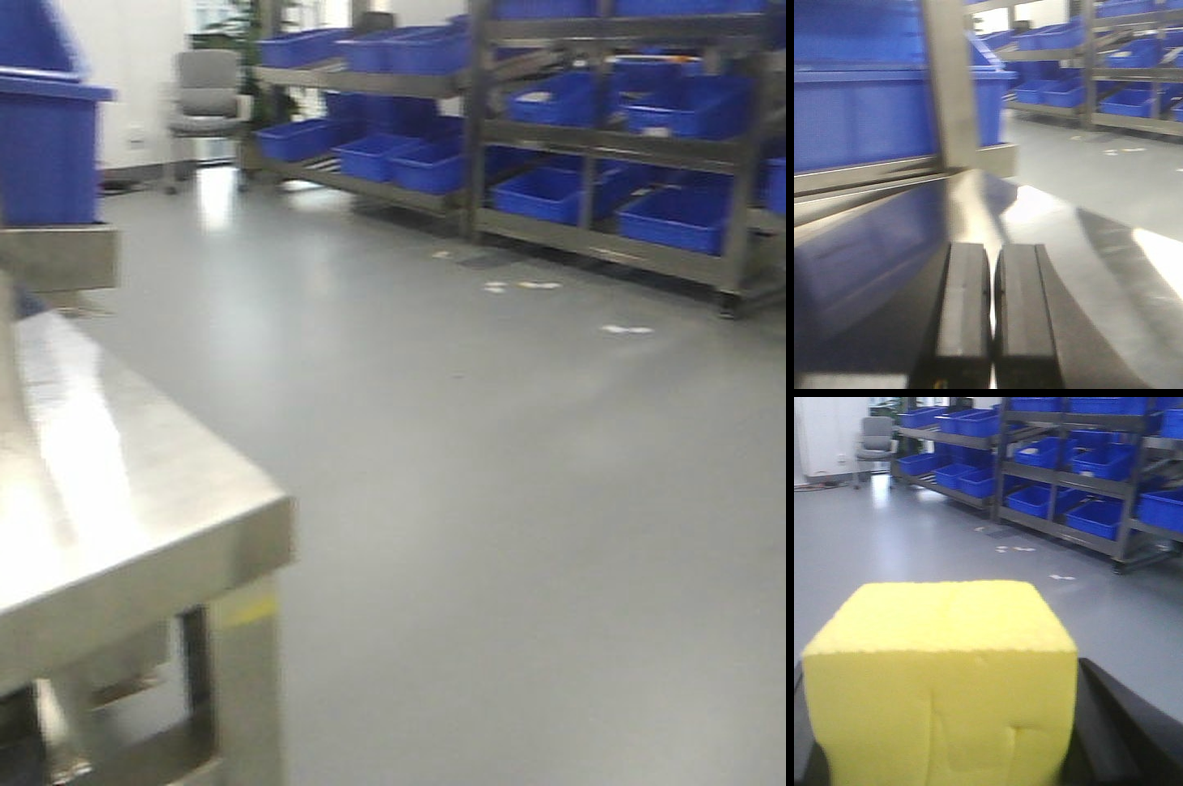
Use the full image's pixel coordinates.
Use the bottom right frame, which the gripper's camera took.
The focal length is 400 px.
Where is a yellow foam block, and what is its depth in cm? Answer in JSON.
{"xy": [941, 665], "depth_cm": 7.5}
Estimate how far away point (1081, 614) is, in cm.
210.4
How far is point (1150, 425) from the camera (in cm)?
240.0
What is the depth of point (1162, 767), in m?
0.068
